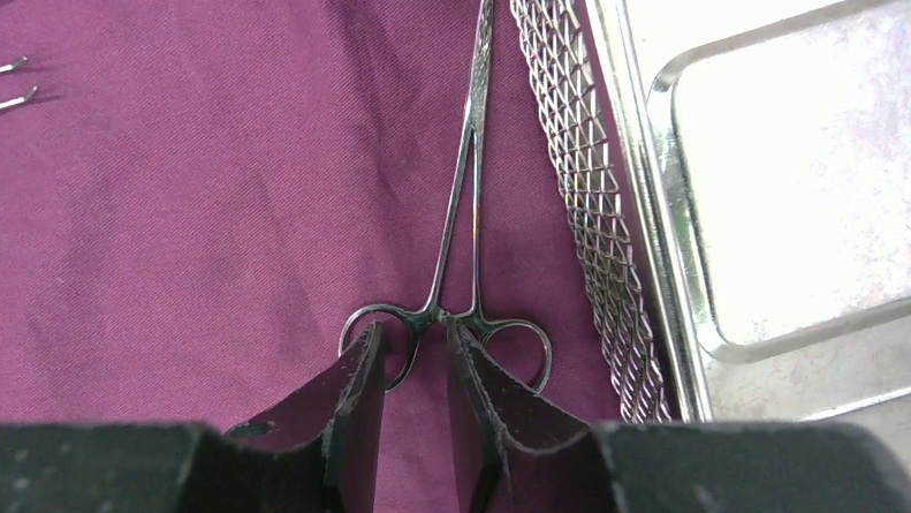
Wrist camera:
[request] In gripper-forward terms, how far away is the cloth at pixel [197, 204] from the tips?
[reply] Estimated 3 centimeters.
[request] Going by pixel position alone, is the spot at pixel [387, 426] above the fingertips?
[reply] No.
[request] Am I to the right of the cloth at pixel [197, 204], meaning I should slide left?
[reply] yes
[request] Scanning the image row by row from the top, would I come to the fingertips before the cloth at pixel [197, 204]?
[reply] No.
